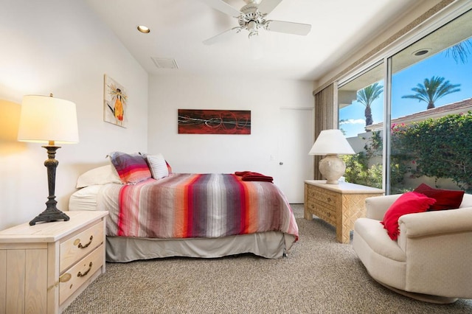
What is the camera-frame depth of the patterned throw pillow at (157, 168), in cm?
239.1
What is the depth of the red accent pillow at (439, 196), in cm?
136.0
